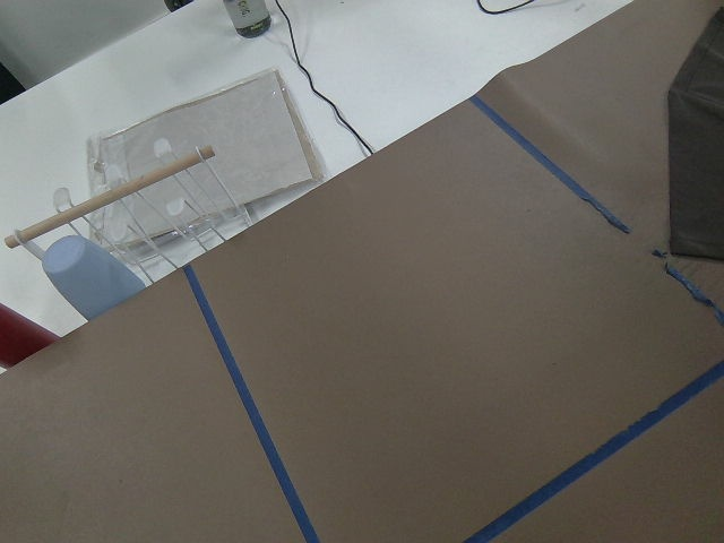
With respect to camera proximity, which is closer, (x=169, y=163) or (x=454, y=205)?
(x=454, y=205)

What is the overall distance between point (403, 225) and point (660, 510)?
34.7 centimetres

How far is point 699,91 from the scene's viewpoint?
589 mm

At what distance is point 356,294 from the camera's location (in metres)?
0.550

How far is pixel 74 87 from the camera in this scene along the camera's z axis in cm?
100.6

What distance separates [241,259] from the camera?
1.973 ft

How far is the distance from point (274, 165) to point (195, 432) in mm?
419

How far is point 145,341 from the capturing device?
57.3 cm

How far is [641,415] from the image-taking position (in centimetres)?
44.0

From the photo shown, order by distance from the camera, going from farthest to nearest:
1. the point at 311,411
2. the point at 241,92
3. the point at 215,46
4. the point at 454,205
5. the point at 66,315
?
the point at 215,46, the point at 241,92, the point at 66,315, the point at 454,205, the point at 311,411

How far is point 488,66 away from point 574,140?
0.294m

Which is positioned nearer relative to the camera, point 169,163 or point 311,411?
point 311,411

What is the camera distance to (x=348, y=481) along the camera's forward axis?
1.511 ft

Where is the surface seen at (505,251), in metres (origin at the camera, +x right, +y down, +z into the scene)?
(0.146, -0.023, 0.539)

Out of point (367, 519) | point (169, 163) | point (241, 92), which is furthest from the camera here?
point (241, 92)

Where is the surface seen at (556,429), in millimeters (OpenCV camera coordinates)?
(165, 132, 448)

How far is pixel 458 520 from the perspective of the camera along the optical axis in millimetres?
429

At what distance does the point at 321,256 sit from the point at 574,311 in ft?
0.869

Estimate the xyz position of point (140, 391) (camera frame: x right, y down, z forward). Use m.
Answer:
(-0.229, 0.121, 0.544)

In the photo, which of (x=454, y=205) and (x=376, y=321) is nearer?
(x=376, y=321)

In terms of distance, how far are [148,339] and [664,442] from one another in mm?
504

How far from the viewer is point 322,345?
529mm

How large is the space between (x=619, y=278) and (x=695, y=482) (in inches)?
7.25
